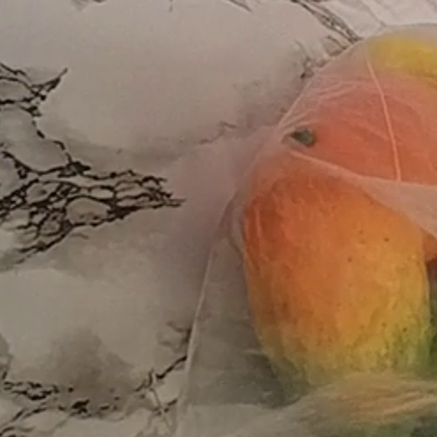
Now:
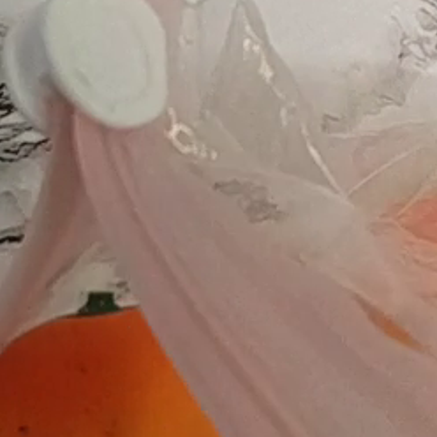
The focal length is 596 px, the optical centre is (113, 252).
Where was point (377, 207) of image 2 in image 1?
hidden
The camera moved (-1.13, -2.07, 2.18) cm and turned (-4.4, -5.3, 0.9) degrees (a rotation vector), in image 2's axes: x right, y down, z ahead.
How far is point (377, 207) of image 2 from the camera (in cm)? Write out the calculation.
Same point in image 1: hidden, so can't triangulate
Depth ≈ 19.1 cm
